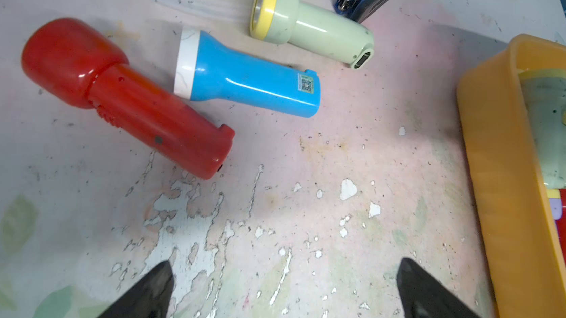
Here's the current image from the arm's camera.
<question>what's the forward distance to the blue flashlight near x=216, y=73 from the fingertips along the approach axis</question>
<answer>roughly 9.7 cm</answer>
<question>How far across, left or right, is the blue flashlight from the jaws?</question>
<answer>4.8 cm left</answer>
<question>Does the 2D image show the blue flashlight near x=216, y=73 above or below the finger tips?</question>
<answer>above</answer>
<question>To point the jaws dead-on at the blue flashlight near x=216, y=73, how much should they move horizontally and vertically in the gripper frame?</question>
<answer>4.8 cm left, then 5.1 cm up</answer>
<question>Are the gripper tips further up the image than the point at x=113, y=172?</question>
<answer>no</answer>
